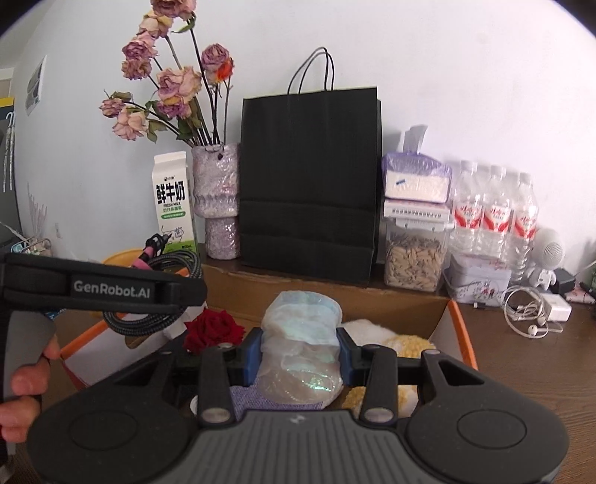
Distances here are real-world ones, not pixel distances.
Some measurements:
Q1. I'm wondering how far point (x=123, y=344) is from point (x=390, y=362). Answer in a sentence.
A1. Point (x=390, y=362) and point (x=123, y=344) are 0.266m apart.

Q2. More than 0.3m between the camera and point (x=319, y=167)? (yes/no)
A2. Yes.

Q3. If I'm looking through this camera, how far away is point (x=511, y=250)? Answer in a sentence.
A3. The camera sees point (x=511, y=250) at a depth of 0.406m.

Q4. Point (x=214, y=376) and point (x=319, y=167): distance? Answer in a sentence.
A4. In the real scene, point (x=214, y=376) and point (x=319, y=167) are separated by 0.411m, point to point.

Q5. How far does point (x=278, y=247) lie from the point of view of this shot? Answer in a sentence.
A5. Point (x=278, y=247) lies at roughly 0.506m from the camera.

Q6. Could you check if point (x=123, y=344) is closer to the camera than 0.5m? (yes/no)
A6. Yes.

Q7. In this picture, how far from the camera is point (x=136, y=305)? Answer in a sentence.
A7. From the viewpoint of this photo, point (x=136, y=305) is 0.094m away.

